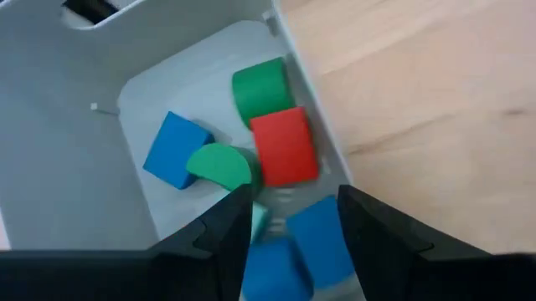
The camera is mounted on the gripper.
As the camera sees it, getting the blue cube seen at (181, 137) to the red block seen at (281, 133) takes a move of 2.3 in to the right, 0.0 in up and 0.6 in back.
Horizontal side of the green block seen at (261, 90) where the fingertips appear: right
Along the image's vertical axis, the blue cube seen at (181, 137) is displaced from the green block seen at (261, 90) in this direction: down.
